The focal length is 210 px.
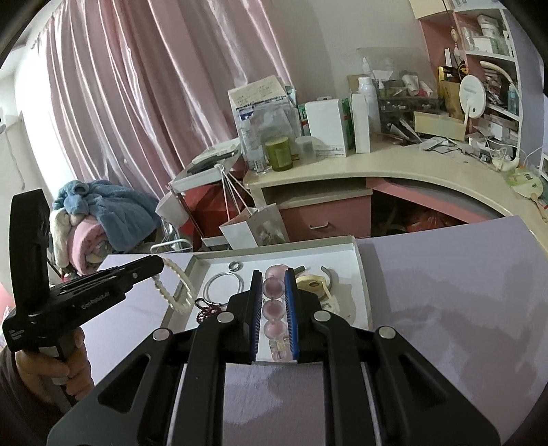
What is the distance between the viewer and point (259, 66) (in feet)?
2.453

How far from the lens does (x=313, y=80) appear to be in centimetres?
76.4

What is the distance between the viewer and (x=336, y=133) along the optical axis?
0.597 meters

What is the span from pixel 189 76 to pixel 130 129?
0.459m

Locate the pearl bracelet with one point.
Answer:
[175,286]

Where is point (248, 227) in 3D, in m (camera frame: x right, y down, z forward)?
(-0.076, 0.014, 0.625)

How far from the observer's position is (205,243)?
0.790 meters

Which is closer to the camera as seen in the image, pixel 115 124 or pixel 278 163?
pixel 278 163

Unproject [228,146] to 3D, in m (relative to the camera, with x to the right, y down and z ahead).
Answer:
(-0.181, -0.309, 0.806)

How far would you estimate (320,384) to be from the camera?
0.595 feet

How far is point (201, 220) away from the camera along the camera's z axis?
74.4 centimetres

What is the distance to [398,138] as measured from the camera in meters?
0.622

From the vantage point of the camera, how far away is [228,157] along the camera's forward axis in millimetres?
626

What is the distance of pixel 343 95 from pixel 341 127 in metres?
0.373

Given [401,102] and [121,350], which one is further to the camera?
[401,102]

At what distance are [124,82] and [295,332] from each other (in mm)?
1221

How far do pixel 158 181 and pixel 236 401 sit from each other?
113.8cm

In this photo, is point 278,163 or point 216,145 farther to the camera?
point 216,145
